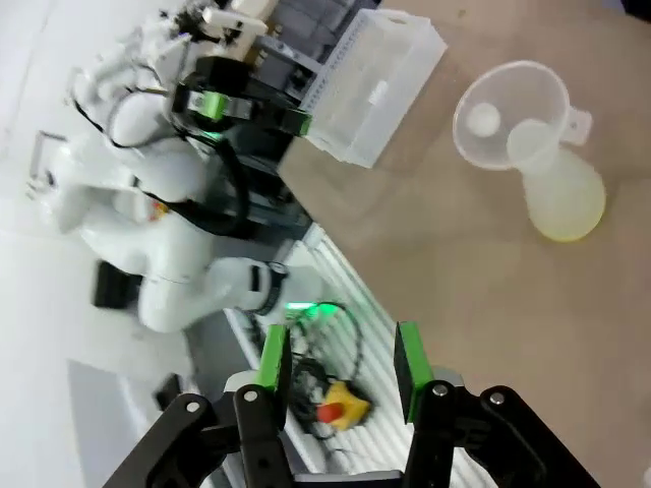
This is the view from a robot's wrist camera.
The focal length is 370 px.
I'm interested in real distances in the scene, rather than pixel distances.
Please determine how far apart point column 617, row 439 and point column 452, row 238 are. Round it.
14 in or so.
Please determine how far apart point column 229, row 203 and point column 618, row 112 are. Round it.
71 in or so.
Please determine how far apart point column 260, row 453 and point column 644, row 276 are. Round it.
17 in or so.
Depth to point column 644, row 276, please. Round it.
Its depth is about 12 in.
